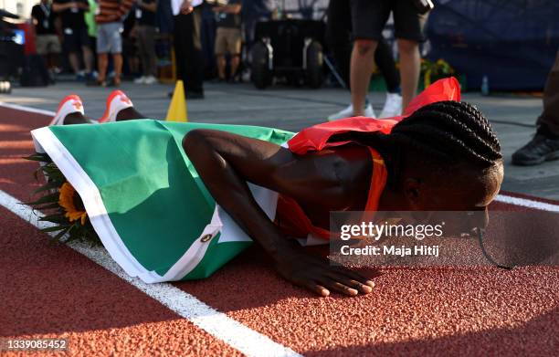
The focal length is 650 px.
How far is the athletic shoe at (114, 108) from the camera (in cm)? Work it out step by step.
Edge pixels: (99, 122), (129, 97)
Actual span across the view: about 20.8 cm
Apparent span = sqrt((129 - 99)^2 + (122 - 97)^2) = 39 px
Distance from the camera = focal length * actual span / apparent span = 650 * 20.8 / 39 = 346.7 cm
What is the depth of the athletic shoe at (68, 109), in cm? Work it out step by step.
Edge pixels: (49, 124), (84, 108)
Actual span across the view: about 20.3 cm
Apparent span = sqrt((84 - 49)^2 + (124 - 108)^2) = 38 px
Distance from the camera = focal length * actual span / apparent span = 650 * 20.3 / 38 = 347.2 cm
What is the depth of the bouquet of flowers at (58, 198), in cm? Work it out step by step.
Edge pixels: (29, 155), (95, 245)
Actual span across the view: about 40.1 cm
Apparent span = sqrt((95 - 29)^2 + (245 - 155)^2) = 112 px
Distance from the camera = focal length * actual span / apparent span = 650 * 40.1 / 112 = 232.7 cm
